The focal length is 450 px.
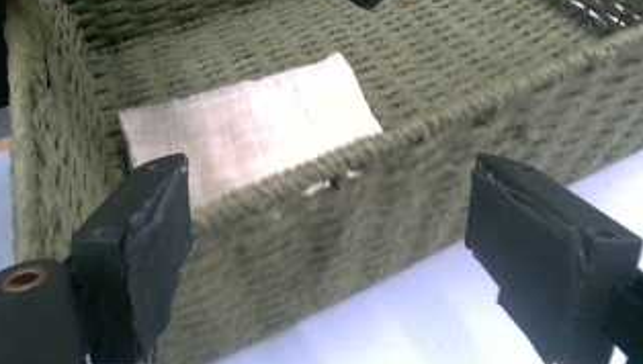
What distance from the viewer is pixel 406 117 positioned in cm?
29.3

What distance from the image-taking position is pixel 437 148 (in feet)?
0.472

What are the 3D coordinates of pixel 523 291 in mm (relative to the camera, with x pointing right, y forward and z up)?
(37, 85, -20)

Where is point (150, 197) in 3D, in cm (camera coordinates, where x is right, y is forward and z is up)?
(-3.0, 7.7, -0.3)

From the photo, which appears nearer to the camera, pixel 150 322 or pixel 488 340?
pixel 150 322

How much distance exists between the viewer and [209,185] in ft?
0.787

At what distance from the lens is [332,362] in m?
0.208

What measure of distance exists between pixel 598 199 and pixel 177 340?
0.235m

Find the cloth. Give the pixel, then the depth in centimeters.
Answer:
(248,121), 26.0 centimeters

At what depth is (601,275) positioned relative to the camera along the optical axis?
71 millimetres

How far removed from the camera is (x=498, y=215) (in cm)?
9.1

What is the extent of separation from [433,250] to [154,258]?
7.04 inches

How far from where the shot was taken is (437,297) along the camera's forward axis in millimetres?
226

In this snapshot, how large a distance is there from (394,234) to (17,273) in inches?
5.62

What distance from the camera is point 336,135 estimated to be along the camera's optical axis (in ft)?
0.838

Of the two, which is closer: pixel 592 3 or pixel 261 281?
pixel 261 281

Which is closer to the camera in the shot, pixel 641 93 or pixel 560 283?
pixel 560 283

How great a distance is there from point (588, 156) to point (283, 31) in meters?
0.227
